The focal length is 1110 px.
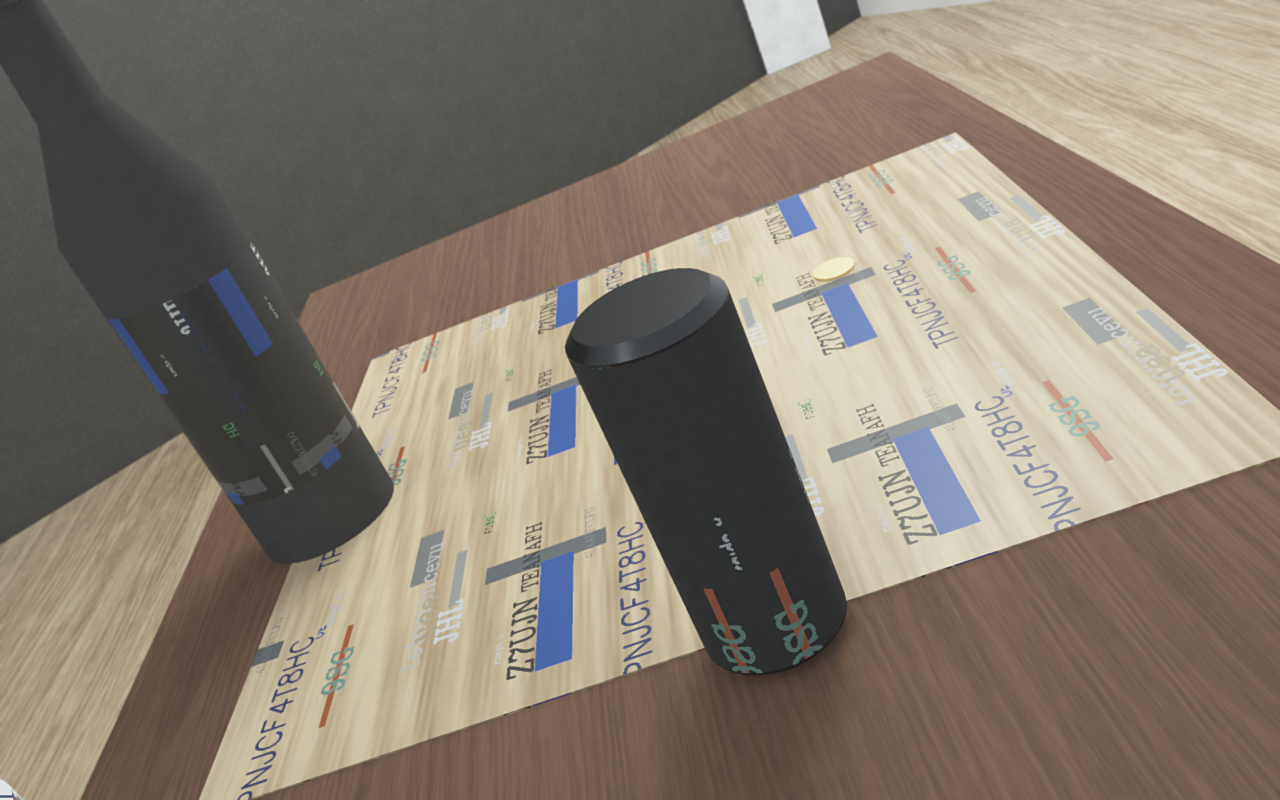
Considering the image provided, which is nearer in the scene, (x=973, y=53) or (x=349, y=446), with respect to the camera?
(x=349, y=446)

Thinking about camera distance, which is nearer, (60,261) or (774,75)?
(60,261)

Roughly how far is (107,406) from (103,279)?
2.331 meters

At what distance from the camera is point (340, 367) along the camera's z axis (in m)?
0.804

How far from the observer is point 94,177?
19.11 inches

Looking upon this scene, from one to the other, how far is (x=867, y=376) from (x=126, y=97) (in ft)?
8.005

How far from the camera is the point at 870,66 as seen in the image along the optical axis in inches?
37.00

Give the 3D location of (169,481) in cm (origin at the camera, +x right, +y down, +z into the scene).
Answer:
(-104.4, 18.1, 246.6)

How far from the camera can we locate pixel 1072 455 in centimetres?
41.4

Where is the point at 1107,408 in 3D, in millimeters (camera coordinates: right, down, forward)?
(181, 3, 430)

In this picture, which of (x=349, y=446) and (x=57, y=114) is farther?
(x=349, y=446)

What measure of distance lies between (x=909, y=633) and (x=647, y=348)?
13.9 centimetres

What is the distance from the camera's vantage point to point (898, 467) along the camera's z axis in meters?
0.448

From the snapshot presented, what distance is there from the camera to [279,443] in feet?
1.779

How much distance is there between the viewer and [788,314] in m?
0.602

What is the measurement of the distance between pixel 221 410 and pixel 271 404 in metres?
0.023

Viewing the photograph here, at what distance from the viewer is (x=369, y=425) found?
2.266 ft
